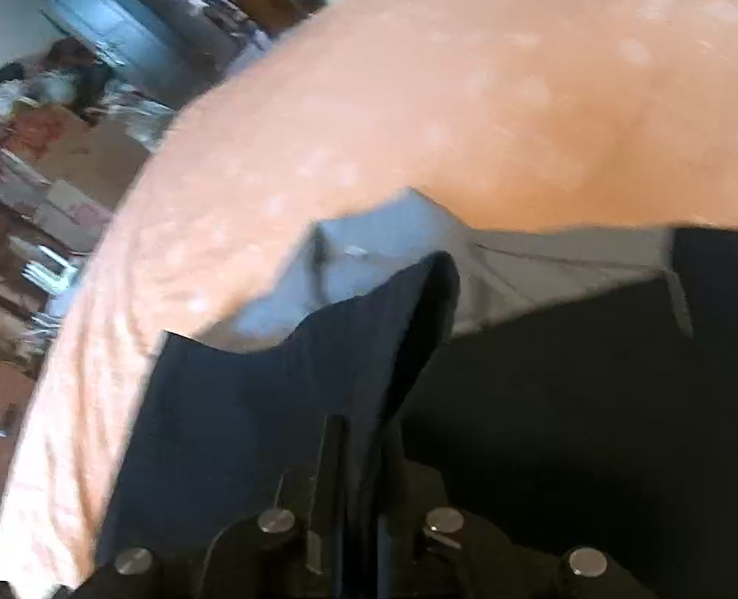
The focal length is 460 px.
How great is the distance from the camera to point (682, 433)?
15.2cm

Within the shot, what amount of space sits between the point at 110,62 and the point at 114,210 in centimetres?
84.1

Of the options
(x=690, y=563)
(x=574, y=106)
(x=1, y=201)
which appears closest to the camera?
(x=690, y=563)

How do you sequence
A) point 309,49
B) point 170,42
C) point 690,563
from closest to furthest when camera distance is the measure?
point 690,563
point 309,49
point 170,42

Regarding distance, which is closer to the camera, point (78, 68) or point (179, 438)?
point (179, 438)

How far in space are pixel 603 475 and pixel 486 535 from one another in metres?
0.12

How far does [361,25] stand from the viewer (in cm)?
66.8

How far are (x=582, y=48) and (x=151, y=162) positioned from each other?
40.53 inches

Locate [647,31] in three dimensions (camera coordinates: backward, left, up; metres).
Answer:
(-0.276, -0.230, 0.223)

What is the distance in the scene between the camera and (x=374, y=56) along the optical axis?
21.89 inches

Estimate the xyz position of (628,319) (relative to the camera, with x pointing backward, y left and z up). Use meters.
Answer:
(-0.185, -0.119, -0.008)

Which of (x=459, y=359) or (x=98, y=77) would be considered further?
(x=98, y=77)

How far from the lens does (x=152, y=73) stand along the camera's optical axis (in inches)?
72.09

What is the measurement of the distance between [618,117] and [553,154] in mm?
57

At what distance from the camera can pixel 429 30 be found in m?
0.51

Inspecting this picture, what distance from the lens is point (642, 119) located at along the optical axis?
0.25m

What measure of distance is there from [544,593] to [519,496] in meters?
0.12

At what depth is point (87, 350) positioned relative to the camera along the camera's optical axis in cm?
61.8

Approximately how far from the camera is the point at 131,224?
32.48 inches

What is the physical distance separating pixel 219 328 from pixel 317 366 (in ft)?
0.54

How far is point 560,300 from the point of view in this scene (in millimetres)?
211

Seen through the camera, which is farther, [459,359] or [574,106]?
[574,106]

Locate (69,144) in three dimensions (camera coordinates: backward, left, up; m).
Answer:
(-1.396, 1.132, 0.605)
